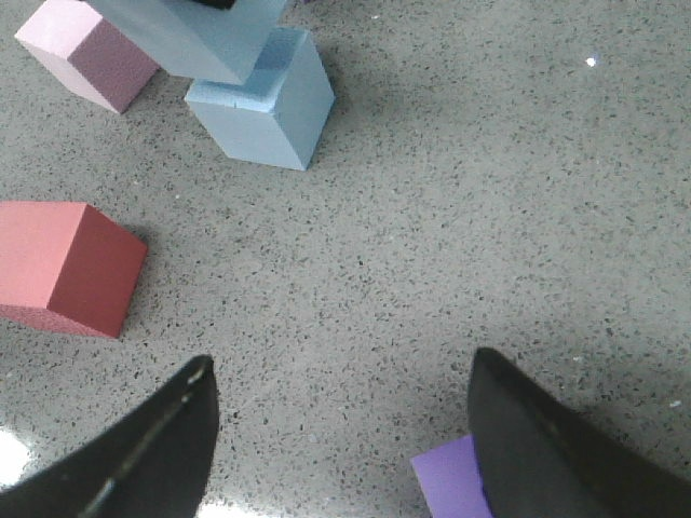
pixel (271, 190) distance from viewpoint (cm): 34.3
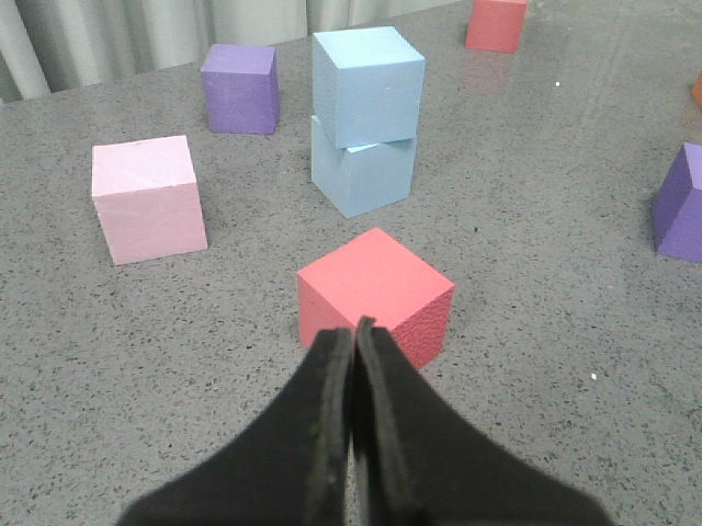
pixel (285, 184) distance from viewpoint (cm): 44.7
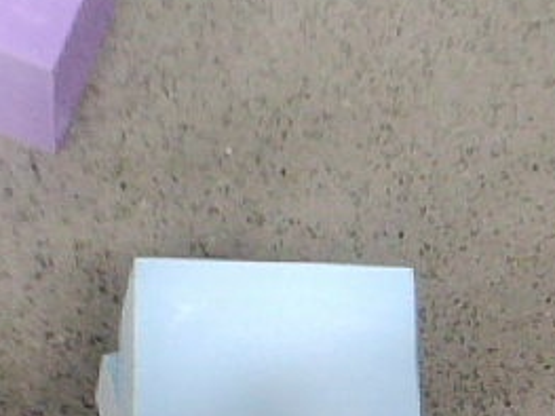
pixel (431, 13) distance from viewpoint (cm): 39.2
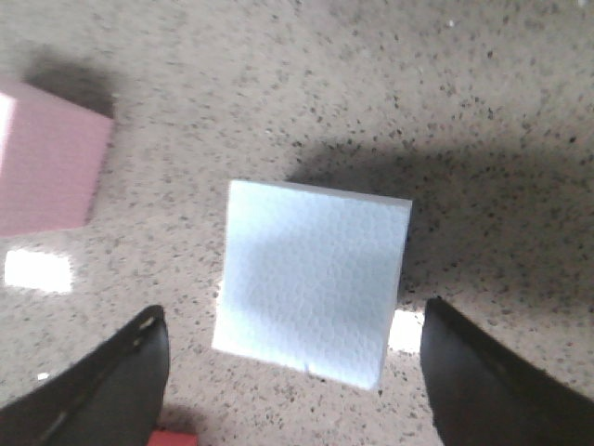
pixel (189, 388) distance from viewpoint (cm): 23.1
